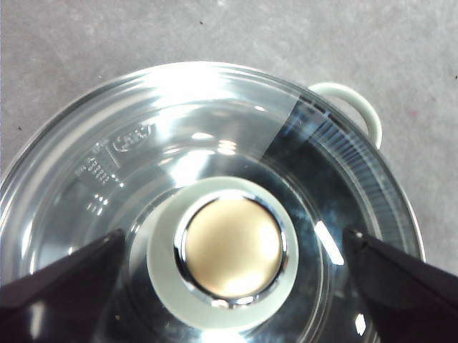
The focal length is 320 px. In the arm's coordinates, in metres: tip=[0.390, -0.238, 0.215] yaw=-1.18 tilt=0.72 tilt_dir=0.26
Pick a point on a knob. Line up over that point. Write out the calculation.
Knob: pixel (231, 249)
Spot straight below the gripper: (235, 251)
Offset right in the image ≈ -0.002 m
Offset up in the image ≈ 0.001 m
Image right, in the arm's axes = (cos(yaw), sin(yaw)) = (cos(-1.18), sin(-1.18)) = (0.381, -0.925)
Image up, in the arm's axes = (-sin(yaw), cos(yaw)) = (0.925, 0.381)
Move = offset right × image right + offset up × image up = -0.002 × (0.381, -0.925) + 0.001 × (0.925, 0.381) = (0.000, 0.002) m
Goal = tip + move = (0.390, -0.238) + (0.000, 0.002) = (0.390, -0.236) m
Length of the move = √(0.000² + 0.002²) = 0.002 m
Lined up before the move (within 0.02 m)? 0.002 < 0.02, so yes
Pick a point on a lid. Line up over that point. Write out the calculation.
Lid: pixel (215, 115)
Spot straight below the gripper: (235, 251)
Offset right in the image ≈ -0.007 m
Offset up in the image ≈ 0.099 m
Image right, in the arm's axes = (cos(yaw), sin(yaw)) = (cos(-1.18), sin(-1.18)) = (0.381, -0.925)
Image up, in the arm's axes = (-sin(yaw), cos(yaw)) = (0.925, 0.381)
Move = offset right × image right + offset up × image up = -0.007 × (0.381, -0.925) + 0.099 × (0.925, 0.381) = (0.089, 0.044) m
Goal = tip + move = (0.390, -0.238) + (0.089, 0.044) = (0.479, -0.194) m
Length of the move = √(0.089² + 0.044²) = 0.099 m
Lined up before the move (within 0.02 m)? 0.099 ≥ 0.02, so no
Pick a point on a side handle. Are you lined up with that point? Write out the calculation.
Side handle: pixel (363, 104)
Spot straight below the gripper: (235, 251)
Offset right in the image ≈ 0.099 m
Offset up in the image ≈ 0.111 m
Image right, in the arm's axes = (cos(yaw), sin(yaw)) = (cos(-1.18), sin(-1.18)) = (0.381, -0.925)
Image up, in the arm's axes = (-sin(yaw), cos(yaw)) = (0.925, 0.381)
Move = offset right × image right + offset up × image up = 0.099 × (0.381, -0.925) + 0.111 × (0.925, 0.381) = (0.140, -0.049) m
Goal = tip + move = (0.390, -0.238) + (0.140, -0.049) = (0.530, -0.287) m
Length of the move = √(0.140² + (-0.049)²) = 0.148 m
Lined up (within 0.02 m)? 0.148 ≥ 0.02, so no
